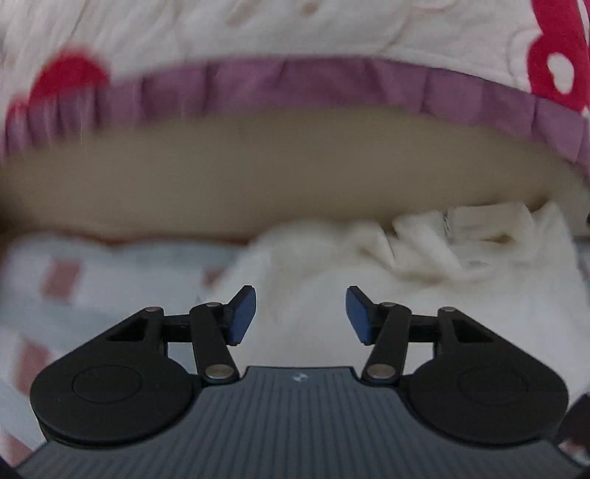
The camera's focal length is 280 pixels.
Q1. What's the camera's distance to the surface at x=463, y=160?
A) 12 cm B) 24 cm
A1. B

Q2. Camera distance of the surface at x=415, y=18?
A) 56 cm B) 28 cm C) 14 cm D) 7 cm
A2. C

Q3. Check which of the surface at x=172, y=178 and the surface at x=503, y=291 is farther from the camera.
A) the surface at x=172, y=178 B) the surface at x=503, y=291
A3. B

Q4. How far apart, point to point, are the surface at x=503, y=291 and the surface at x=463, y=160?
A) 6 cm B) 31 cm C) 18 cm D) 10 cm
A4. C

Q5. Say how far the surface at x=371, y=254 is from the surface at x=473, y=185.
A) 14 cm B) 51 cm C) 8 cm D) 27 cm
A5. A

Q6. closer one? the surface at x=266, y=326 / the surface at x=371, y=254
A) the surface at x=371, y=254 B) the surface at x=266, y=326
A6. B

